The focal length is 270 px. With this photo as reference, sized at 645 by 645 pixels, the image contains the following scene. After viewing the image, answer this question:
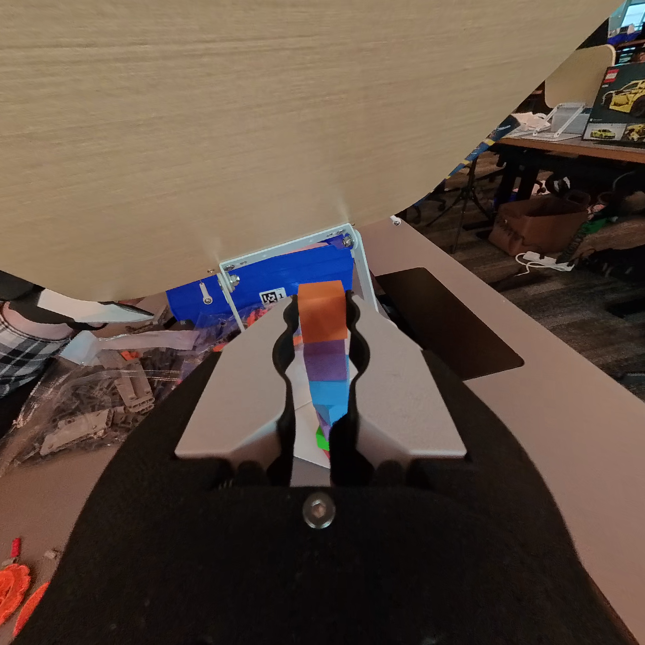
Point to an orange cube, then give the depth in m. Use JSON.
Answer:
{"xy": [321, 310], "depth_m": 0.143}

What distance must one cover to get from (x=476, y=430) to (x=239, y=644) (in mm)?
61

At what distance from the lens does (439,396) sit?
7.7 centimetres

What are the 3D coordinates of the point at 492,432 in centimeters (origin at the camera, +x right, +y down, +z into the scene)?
(4.3, 2.8, 6.8)

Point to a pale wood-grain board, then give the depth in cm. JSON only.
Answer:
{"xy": [244, 122], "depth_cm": 11.7}

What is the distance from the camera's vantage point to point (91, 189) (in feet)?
0.380

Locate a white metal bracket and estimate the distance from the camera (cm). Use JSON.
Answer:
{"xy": [361, 265], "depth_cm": 29.9}

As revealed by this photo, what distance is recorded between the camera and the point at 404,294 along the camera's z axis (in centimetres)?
45.0

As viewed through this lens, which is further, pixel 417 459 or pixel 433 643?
pixel 417 459

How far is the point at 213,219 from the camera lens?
175 mm

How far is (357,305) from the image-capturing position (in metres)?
0.119

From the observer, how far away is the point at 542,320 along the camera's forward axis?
135.4cm

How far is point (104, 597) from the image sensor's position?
0.130ft

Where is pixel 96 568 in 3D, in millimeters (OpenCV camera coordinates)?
(-38, 41, 45)

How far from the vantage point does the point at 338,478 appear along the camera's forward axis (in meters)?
0.242

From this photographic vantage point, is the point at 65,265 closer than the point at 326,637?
No

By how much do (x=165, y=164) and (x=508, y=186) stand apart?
103.82 inches

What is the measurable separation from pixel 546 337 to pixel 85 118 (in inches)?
17.73

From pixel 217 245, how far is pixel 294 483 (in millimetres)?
220

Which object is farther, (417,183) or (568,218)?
(568,218)
